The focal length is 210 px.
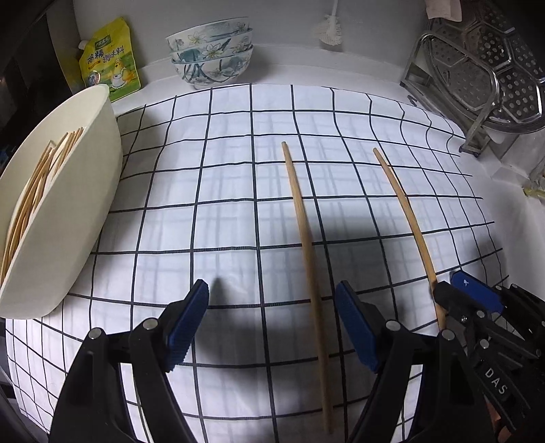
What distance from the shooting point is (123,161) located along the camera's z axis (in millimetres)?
180

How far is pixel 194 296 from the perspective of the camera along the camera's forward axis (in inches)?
3.76

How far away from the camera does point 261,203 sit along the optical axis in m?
0.16

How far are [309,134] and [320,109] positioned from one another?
0.04 metres

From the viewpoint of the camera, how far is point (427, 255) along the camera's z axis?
14.5 cm

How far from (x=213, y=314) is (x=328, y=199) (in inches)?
4.79

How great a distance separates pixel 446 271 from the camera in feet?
0.45

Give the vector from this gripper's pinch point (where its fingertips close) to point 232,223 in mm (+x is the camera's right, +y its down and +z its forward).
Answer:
(-29, -39, 21)

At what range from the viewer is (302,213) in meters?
0.16

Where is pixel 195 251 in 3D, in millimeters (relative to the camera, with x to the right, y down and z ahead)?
(-55, 16, 140)

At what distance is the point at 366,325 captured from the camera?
73 mm

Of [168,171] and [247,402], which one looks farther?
[168,171]

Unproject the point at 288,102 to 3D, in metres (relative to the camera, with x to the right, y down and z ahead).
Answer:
(0.019, -0.143, 0.207)

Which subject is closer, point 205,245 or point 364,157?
point 205,245

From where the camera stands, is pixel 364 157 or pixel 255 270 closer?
pixel 255 270

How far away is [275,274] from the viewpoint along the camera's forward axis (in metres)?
0.14

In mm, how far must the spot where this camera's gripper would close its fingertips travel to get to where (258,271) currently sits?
13

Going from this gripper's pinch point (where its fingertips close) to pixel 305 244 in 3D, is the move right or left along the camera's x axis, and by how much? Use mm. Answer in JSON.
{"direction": "right", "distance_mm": 23}

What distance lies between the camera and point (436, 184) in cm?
18.2

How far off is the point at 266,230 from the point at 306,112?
0.499 ft

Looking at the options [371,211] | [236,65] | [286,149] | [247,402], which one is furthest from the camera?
[236,65]

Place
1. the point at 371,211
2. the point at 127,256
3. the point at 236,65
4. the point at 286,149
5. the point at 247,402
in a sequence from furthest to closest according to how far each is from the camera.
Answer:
the point at 236,65, the point at 286,149, the point at 371,211, the point at 127,256, the point at 247,402

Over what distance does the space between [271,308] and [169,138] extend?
19.6 cm

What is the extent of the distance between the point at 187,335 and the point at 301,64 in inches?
17.09

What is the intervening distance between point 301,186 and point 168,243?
115mm

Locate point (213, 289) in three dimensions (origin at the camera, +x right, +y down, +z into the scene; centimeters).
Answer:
(-3.8, 4.0, 13.0)

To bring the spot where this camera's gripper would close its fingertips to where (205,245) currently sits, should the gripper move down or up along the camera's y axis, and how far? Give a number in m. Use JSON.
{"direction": "up", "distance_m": 0.023}
